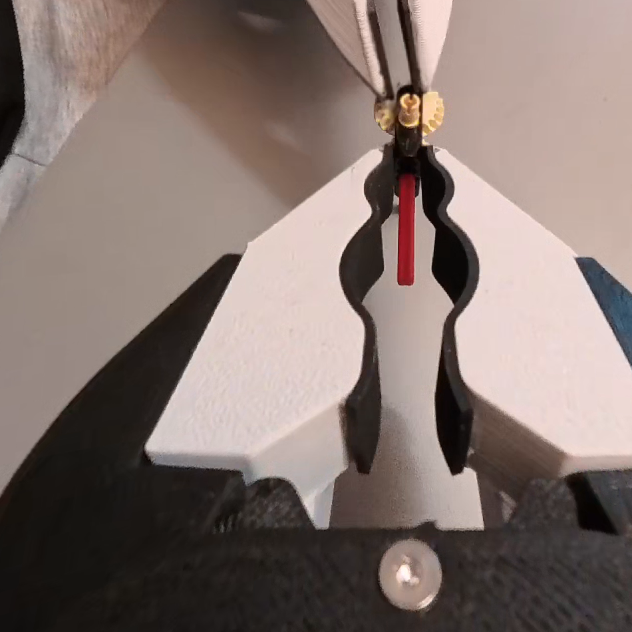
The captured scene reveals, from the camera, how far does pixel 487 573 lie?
54 mm

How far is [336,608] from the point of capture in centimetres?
5.4

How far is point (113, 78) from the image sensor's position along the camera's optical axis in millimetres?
220

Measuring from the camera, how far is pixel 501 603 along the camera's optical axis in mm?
52

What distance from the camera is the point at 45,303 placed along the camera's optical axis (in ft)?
0.653

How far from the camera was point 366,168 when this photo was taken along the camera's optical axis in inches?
4.53

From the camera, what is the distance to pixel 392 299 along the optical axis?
7.62 inches

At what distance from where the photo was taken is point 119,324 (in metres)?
0.196

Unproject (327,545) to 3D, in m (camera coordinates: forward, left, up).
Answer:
(0.058, -0.002, -0.021)

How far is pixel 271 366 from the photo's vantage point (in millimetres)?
79
